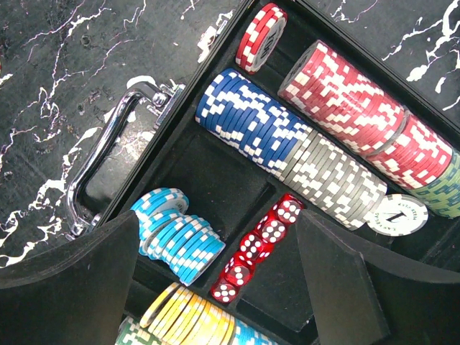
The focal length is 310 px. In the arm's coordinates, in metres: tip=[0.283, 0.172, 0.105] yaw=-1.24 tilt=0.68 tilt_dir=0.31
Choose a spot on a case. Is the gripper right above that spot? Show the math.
Case: at (189, 162)
Going straight down, the gripper lands at: (216, 180)
Error right in the image ≈ -0.019 m
Error up in the image ≈ 0.014 m
Image right, in the arm's axes = (cos(yaw), sin(yaw)) = (cos(-1.24), sin(-1.24)) = (0.325, -0.946)
Image up, in the arm's axes = (-sin(yaw), cos(yaw)) = (0.946, 0.325)
Move = error right · image right + error up · image up = -0.019 · (0.325, -0.946) + 0.014 · (0.946, 0.325) = (0.007, 0.023) m
Target = tip + move = (0.283, 0.172) + (0.007, 0.023) = (0.290, 0.195) m
Distance to move = √(0.007² + 0.023²) = 0.024 m
Lined up (within 0.02 m)? 0.024 ≥ 0.02, so no
